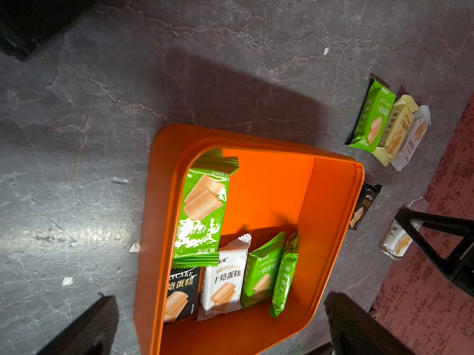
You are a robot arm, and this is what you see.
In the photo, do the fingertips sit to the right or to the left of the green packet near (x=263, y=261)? left
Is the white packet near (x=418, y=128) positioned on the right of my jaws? yep
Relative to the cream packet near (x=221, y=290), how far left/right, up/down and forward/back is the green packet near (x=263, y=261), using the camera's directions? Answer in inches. 1.7 inches to the right; 0.8 inches up; 0.6 inches forward
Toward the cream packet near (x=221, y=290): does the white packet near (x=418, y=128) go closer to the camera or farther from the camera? closer
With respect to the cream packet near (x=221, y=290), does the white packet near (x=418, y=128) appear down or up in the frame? up
